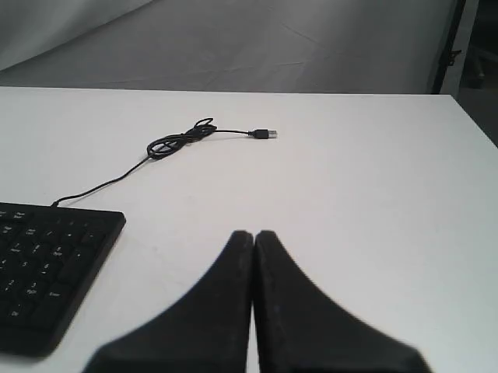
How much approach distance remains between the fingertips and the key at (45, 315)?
Approx. 129 millimeters

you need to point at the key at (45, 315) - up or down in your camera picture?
Down

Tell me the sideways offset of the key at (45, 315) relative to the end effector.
Left: 148 millimeters

